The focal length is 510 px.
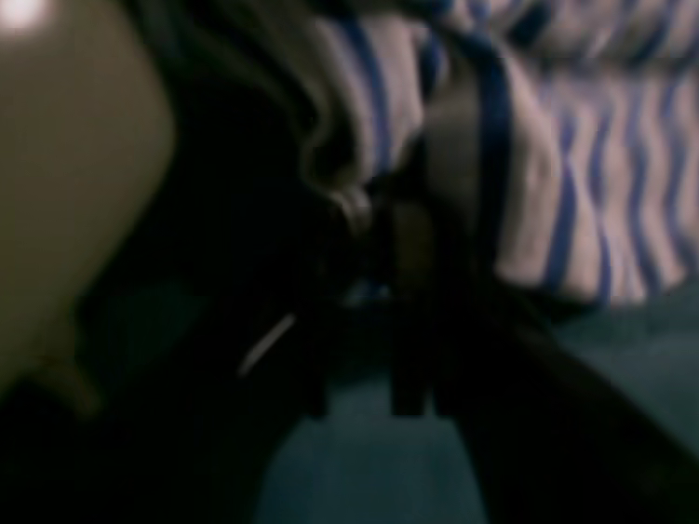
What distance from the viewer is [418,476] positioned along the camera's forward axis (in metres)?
0.153

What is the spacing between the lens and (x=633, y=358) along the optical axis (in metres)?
0.170

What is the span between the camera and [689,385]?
0.174 meters

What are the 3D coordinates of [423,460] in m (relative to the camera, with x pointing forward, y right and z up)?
(0.153, 0.023, -0.061)

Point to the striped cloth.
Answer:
(661, 143)

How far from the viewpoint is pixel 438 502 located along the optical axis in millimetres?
155

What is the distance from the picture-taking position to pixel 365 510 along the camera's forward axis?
0.490 feet

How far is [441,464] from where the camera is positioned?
0.155m

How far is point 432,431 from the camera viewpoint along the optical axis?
6.04 inches

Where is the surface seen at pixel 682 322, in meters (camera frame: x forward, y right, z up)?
(0.178, 0.123, -0.022)

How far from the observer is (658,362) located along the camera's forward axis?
0.565 ft

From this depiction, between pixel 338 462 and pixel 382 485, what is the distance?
0.054ft
